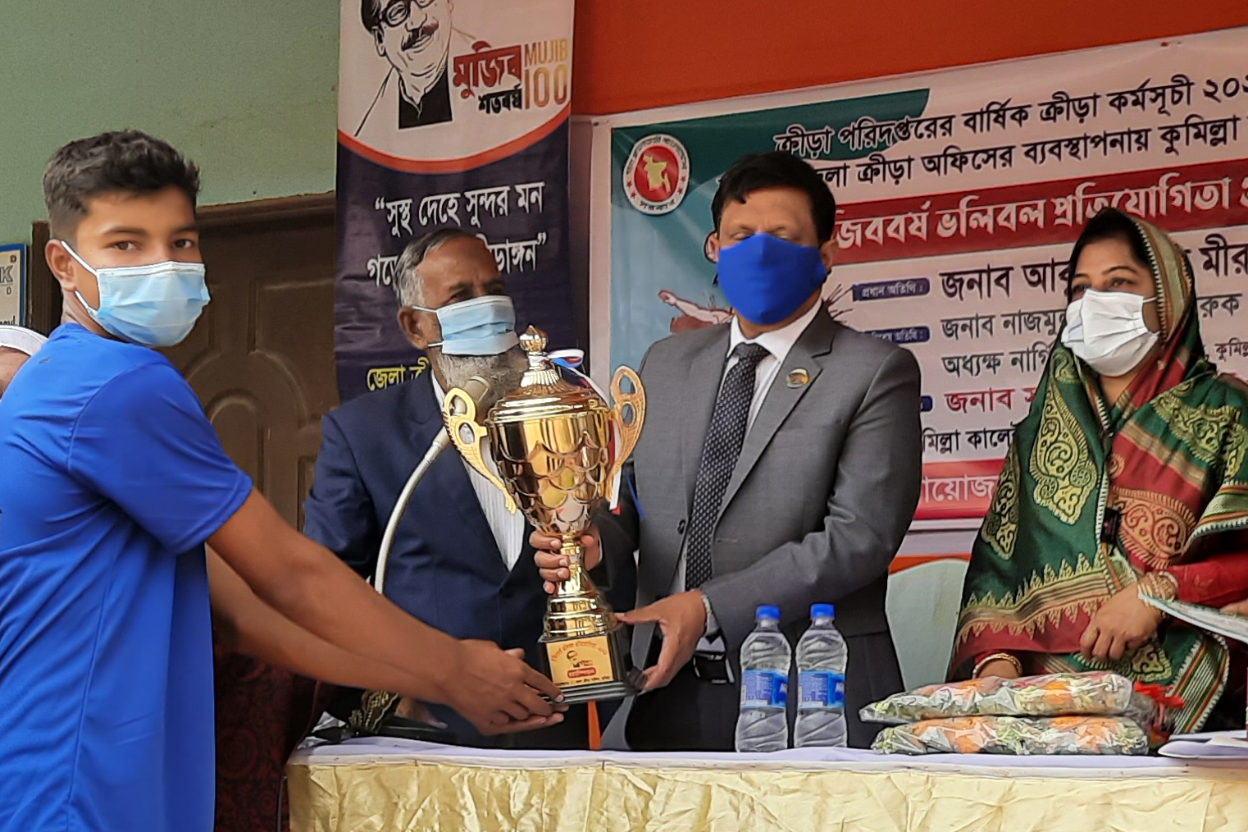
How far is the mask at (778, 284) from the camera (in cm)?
327.0
